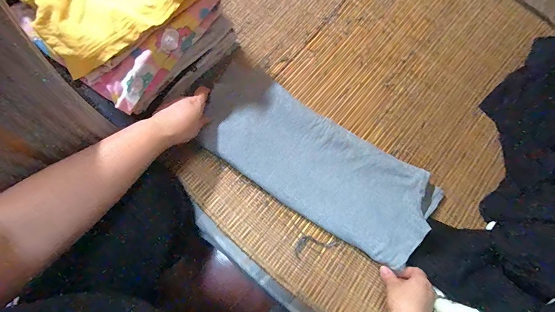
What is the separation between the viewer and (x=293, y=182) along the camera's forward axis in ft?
1.687

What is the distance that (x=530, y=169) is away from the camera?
21.69 inches

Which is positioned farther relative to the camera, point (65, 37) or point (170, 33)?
point (170, 33)

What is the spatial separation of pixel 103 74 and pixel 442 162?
0.594 meters

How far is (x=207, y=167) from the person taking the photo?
51.4cm

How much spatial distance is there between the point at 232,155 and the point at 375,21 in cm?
42.1

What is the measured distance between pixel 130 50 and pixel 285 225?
34.7 centimetres

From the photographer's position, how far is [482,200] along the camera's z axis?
0.555m

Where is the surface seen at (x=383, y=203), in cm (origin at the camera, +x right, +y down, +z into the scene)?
(18.3, 8.1, 51.3)

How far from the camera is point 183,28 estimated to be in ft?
1.428

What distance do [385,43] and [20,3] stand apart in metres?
0.612

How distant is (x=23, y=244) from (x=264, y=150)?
338mm

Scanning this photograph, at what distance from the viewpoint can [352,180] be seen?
52.7cm

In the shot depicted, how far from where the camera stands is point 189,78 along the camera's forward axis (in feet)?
1.660

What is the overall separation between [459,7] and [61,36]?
2.349 ft

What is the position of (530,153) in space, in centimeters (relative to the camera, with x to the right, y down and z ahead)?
(48.0, -0.4, 56.5)

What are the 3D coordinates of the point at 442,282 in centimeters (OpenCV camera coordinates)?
(27.2, 20.9, 49.3)

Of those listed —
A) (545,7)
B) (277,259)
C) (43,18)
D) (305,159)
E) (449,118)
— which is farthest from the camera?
(545,7)

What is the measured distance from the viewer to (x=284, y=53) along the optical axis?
0.616 metres

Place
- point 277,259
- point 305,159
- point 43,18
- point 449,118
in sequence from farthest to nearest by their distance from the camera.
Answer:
point 449,118, point 305,159, point 277,259, point 43,18

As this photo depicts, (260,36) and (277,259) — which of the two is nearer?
(277,259)

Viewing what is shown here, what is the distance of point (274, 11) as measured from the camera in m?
0.636

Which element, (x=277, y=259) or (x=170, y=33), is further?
(x=277, y=259)
